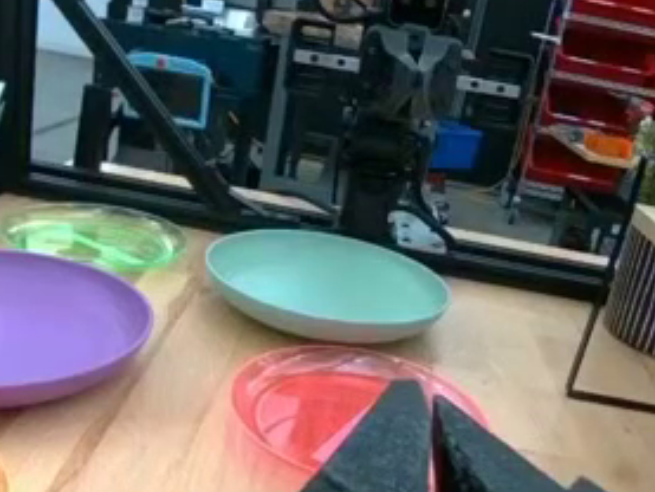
What's the camera's distance to pixel (396, 79)?
Options: 83 in | 21 in | 41 in | 167 in
21 in

How long would a straight line from pixel (537, 22) to pixel (237, 424) be?
Options: 173 in | 344 in
173 in

Of pixel (344, 332) and pixel (95, 109), which lies nearer to the camera?
Options: pixel (95, 109) | pixel (344, 332)
pixel (344, 332)

Determine the additional camera distance of pixel (192, 216) over pixel (237, 424).
Options: 13 in | 25 in
13 in

Q: distance between pixel (396, 79) and pixel (8, 36)?
Options: 8 in | 16 in
16 in

Which sits closer to the camera, pixel (8, 36) or pixel (537, 22), in this frame?
Options: pixel (537, 22) | pixel (8, 36)
pixel (8, 36)

distance pixel (95, 109) and pixel (192, 216)
Options: 63 in | 8 in | 31 in | 15 in
8 in

